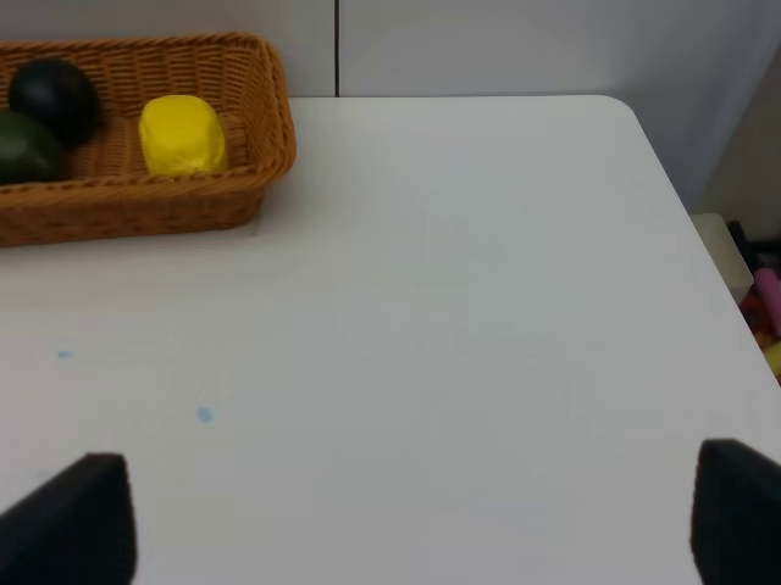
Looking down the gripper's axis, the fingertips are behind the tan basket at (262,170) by 39.1 centimetres.
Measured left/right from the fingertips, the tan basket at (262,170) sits 8.8 centimetres left.
